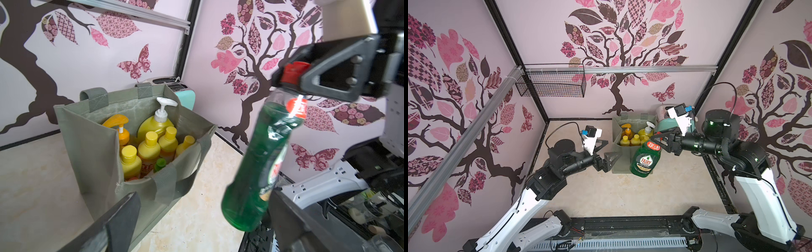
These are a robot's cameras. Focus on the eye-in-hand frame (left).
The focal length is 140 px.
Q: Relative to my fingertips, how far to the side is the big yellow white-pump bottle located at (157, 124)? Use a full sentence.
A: Lining my fingers up with the big yellow white-pump bottle located at (157, 124) takes a sideways move of 13.2 cm to the left.
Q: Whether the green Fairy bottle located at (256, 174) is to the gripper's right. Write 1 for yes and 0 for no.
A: 1
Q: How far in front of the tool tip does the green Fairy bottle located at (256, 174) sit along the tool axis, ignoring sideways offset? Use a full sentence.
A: In the gripper's forward direction, the gap from the tips to the green Fairy bottle located at (256, 174) measures 5.1 cm.
